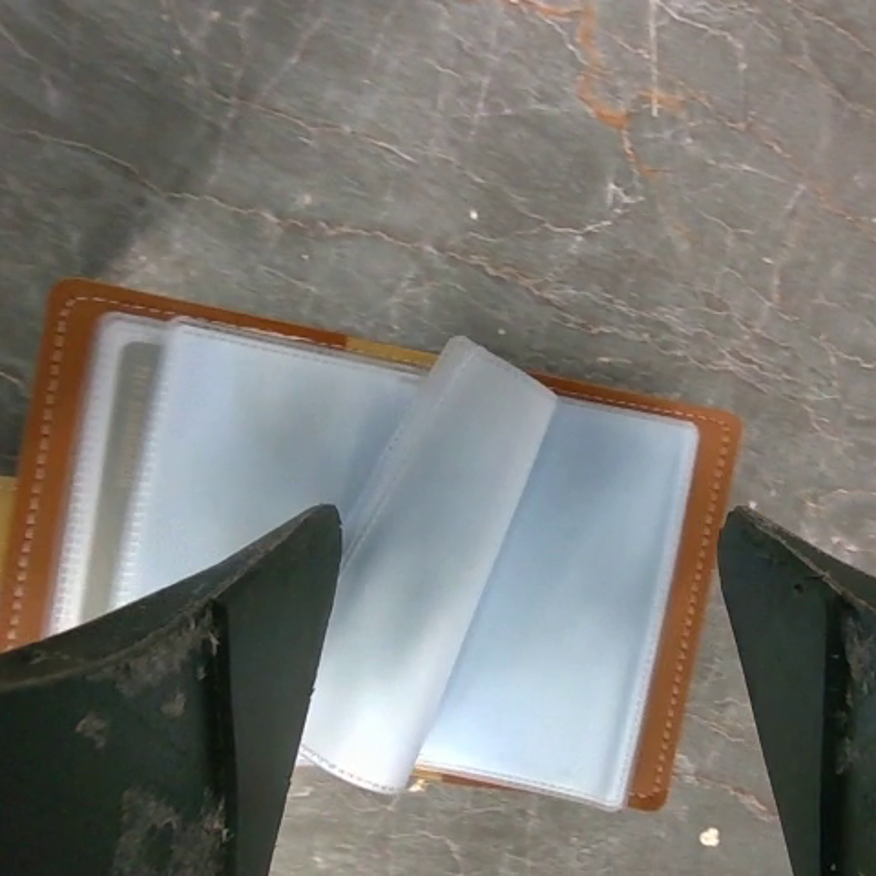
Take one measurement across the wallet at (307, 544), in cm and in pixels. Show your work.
True size ≈ 15.6 cm
Edge pixels: (16, 493), (701, 615)
Size in the image = √((701 − 16)² + (615 − 493)²) = 696 px
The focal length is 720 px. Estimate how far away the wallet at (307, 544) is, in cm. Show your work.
Depth = focal length × true size ÷ size in the image = 720 × 15.6 ÷ 696 = 16.1 cm
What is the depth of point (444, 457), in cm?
15.3
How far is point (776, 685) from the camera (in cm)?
11.6
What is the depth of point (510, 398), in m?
0.156
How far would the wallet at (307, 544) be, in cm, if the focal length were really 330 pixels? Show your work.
Depth = focal length × true size ÷ size in the image = 330 × 15.6 ÷ 696 = 7.4 cm
